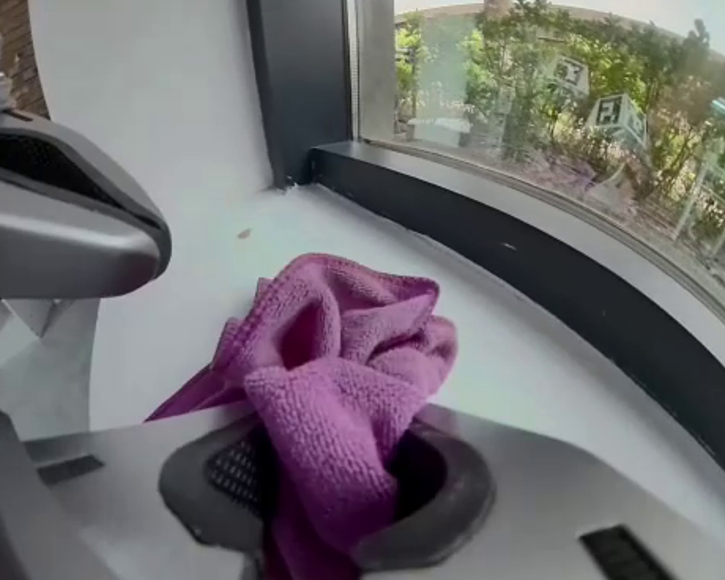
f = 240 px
<question>Would the point at <259, 320> be more than 10 centimeters from the camera in this shot?
(A) Yes
(B) No</question>
<answer>(B) No</answer>
<question>Would the point at <169, 246> be more than 3 centimeters from the camera in this shot?
(A) Yes
(B) No</question>
<answer>(A) Yes</answer>
<question>Would the point at <364, 229> be more than 10 centimeters from the camera in this shot?
(A) Yes
(B) No</question>
<answer>(A) Yes</answer>
<question>Would the point at <432, 199> be more than 10 centimeters from the camera in this shot?
(A) Yes
(B) No</question>
<answer>(A) Yes</answer>
<question>Would the point at <304, 334> be more than 7 centimeters from the camera in this shot?
(A) Yes
(B) No</question>
<answer>(A) Yes</answer>
<question>Would the point at <306, 319> be more than 6 centimeters from the camera in this shot?
(A) Yes
(B) No</question>
<answer>(A) Yes</answer>
<question>please estimate depth for the point at <473, 374>
(A) 13 centimeters
(B) 6 centimeters</question>
<answer>(A) 13 centimeters</answer>
